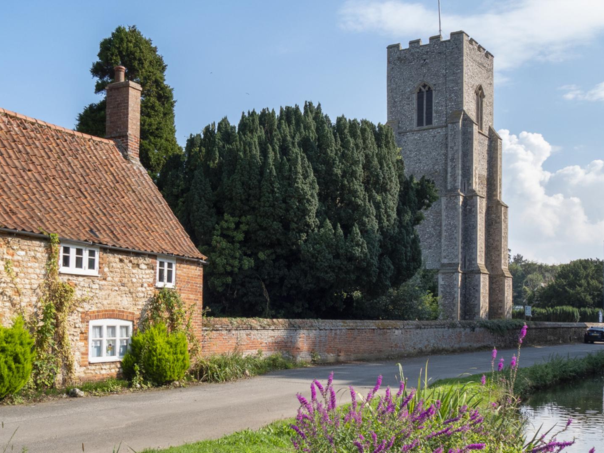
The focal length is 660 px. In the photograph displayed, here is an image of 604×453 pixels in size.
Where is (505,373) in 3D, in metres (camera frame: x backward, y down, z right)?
(-18.18, 4.04, 5.59)

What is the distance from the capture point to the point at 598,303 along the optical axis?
65374mm

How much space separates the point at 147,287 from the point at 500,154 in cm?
4412

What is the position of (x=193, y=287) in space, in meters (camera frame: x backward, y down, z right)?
(-17.39, 1.58, -2.83)

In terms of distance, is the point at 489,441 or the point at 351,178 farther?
the point at 351,178

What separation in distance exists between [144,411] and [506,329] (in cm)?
2615

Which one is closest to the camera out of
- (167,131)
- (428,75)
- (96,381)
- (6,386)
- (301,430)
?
(301,430)

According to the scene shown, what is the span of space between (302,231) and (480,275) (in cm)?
2672

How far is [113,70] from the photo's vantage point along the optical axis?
101 ft

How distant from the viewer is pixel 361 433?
648 centimetres

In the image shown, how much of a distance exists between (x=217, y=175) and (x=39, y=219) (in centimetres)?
1384

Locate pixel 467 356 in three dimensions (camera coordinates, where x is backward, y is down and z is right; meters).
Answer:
(-26.79, 5.25, 6.72)

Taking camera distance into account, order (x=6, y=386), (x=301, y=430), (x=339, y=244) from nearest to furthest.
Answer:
(x=301, y=430)
(x=6, y=386)
(x=339, y=244)

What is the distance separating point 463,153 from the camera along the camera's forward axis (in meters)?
51.1

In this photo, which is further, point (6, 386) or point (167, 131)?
point (167, 131)

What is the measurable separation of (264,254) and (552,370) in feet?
36.6

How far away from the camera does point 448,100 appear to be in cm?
5247

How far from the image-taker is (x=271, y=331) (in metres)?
19.8

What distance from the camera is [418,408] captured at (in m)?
7.45

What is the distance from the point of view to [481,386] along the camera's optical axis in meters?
13.8

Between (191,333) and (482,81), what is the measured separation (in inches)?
1766

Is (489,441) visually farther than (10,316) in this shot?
No

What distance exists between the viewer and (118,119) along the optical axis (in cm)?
1942
